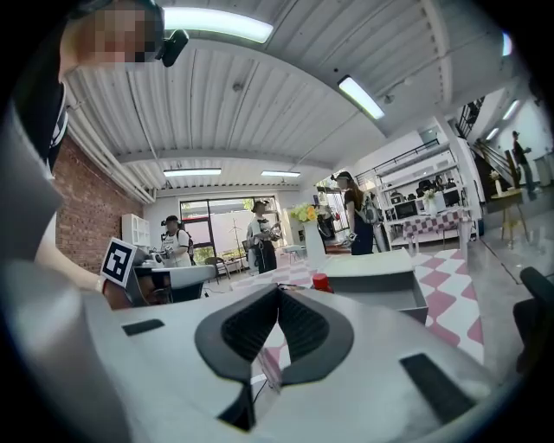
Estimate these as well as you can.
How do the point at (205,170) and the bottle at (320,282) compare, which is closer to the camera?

bottle at (320,282)

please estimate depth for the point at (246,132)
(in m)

2.18

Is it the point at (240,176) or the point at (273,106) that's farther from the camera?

point at (240,176)

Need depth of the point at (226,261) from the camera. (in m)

3.96

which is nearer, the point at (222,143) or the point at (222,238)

point at (222,143)

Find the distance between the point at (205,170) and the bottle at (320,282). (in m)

2.96

